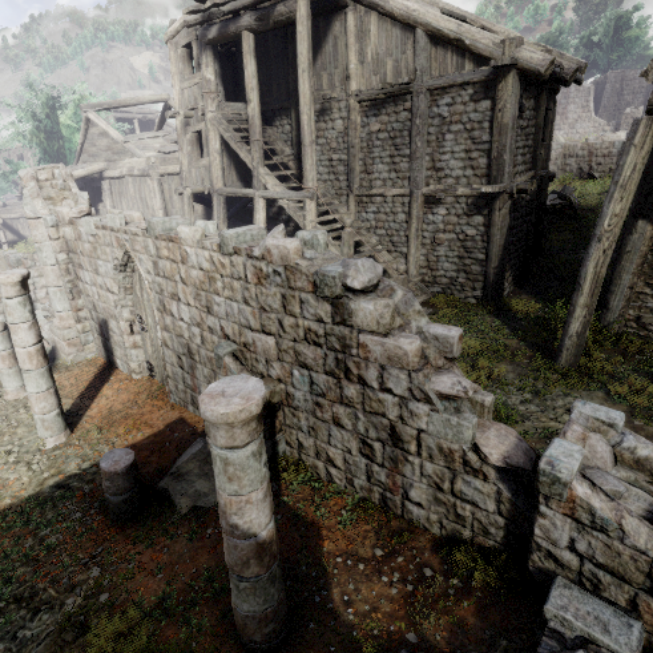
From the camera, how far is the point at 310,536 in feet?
20.2

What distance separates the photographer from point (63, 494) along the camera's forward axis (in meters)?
7.40

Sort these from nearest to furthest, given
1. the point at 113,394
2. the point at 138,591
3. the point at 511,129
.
the point at 138,591
the point at 113,394
the point at 511,129

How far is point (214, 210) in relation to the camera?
16.4 metres

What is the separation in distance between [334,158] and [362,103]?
1.94m

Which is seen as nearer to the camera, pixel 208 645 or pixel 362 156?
pixel 208 645

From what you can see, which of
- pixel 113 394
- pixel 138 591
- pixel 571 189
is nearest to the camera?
pixel 138 591

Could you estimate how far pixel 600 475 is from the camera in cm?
445

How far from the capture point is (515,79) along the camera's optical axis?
440 inches

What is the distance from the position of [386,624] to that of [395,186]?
12.1m

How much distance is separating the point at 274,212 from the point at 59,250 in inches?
332

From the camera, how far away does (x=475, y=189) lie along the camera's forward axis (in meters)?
12.4

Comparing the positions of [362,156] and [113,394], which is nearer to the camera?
[113,394]

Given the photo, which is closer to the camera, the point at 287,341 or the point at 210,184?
the point at 287,341

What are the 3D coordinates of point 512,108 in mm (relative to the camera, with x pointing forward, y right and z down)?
(11373, 4696, -5550)

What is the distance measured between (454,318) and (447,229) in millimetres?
2828

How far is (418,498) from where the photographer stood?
5.99 meters

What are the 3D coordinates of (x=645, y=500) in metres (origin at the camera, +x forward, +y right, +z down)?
(4.51, 3.19, 1.76)

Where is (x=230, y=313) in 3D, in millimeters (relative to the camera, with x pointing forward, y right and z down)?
(7586, -1752, -234)

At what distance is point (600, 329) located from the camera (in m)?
10.2

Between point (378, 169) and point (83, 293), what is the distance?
10061 mm

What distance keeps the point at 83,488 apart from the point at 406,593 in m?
6.00

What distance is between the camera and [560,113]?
4694cm
